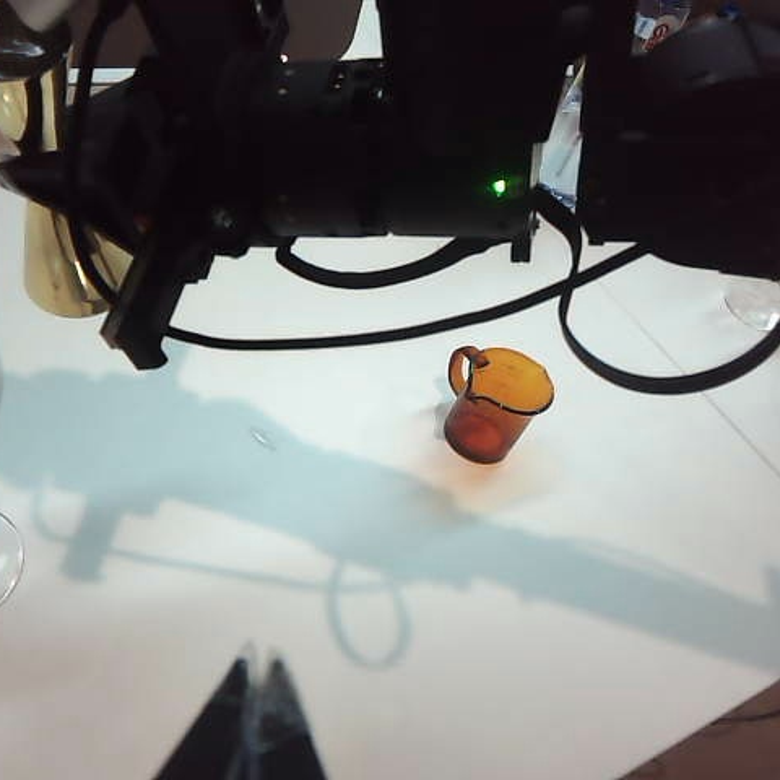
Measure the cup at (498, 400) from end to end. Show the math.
Real size: about 7.8 cm
Edge pixels: (494, 462), (503, 348)
Size in the image = sqrt((503 - 494)^2 + (462 - 348)^2) = 114 px
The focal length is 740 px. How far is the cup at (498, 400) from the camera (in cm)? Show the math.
Depth = focal length * real size / size in the image = 740 * 7.8 / 114 = 50.6 cm
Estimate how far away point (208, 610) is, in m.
0.401
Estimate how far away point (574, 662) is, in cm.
43.1
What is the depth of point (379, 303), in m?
0.601
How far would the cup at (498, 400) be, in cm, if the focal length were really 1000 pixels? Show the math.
Depth = focal length * real size / size in the image = 1000 * 7.8 / 114 = 68.4 cm
